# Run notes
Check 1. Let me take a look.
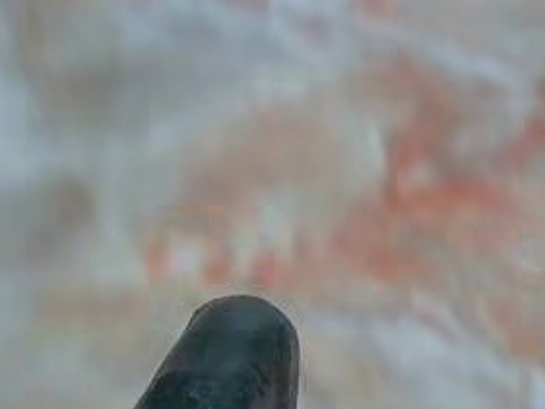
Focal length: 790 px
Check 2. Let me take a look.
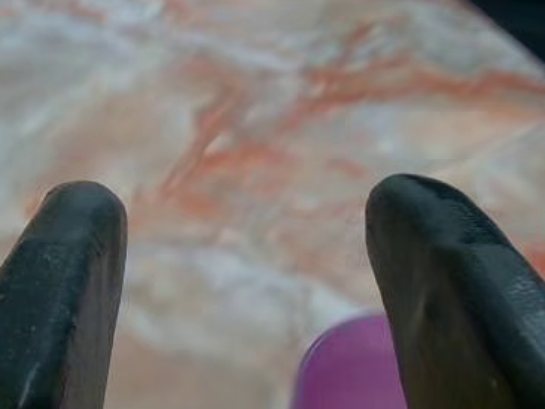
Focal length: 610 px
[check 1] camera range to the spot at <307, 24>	51 centimeters
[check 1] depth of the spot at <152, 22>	49 centimeters
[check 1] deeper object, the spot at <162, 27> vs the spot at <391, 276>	The spot at <162, 27>
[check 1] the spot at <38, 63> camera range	43 centimeters
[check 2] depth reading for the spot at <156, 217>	32 centimeters
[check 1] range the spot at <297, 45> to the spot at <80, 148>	17 centimeters
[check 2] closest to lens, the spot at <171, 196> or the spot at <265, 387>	The spot at <265, 387>
